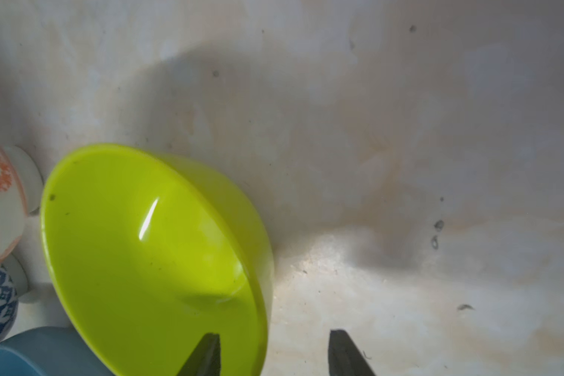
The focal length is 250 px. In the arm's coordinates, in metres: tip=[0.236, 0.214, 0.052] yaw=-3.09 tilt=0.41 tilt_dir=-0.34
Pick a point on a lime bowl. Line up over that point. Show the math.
Lime bowl: pixel (155, 239)
Going straight down, the gripper lands at: (271, 331)
Error right in the picture ≈ -0.080 m
Error up in the picture ≈ 0.008 m
Picture right, in the arm's axes = (cos(yaw), sin(yaw)) = (cos(-3.09), sin(-3.09)) = (-0.999, -0.052)
Picture up, in the arm's axes = (-sin(yaw), cos(yaw)) = (0.052, -0.999)
Move = error right × picture right + error up × picture up = -0.080 × (-0.999, -0.052) + 0.008 × (0.052, -0.999) = (0.080, -0.004) m
New position = tip + move = (0.236, 0.214) + (0.080, -0.004) = (0.316, 0.210) m
Distance to move = √(0.080² + (-0.004)²) = 0.080 m
Lined up before the move (within 0.02 m)? 0.080 ≥ 0.02, so no
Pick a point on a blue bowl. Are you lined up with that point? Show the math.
Blue bowl: pixel (46, 367)
Going straight down, the gripper lands at: (271, 331)
Error right in the picture ≈ -0.172 m
Error up in the picture ≈ -0.093 m
Picture right, in the arm's axes = (cos(yaw), sin(yaw)) = (cos(-3.09), sin(-3.09)) = (-0.999, -0.052)
Picture up, in the arm's axes = (-sin(yaw), cos(yaw)) = (0.052, -0.999)
Move = error right × picture right + error up × picture up = -0.172 × (-0.999, -0.052) + (-0.093) × (0.052, -0.999) = (0.167, 0.102) m
New position = tip + move = (0.236, 0.214) + (0.167, 0.102) = (0.403, 0.316) m
Distance to move = √(0.167² + 0.102²) = 0.196 m
Lined up (within 0.02 m)? 0.196 ≥ 0.02, so no
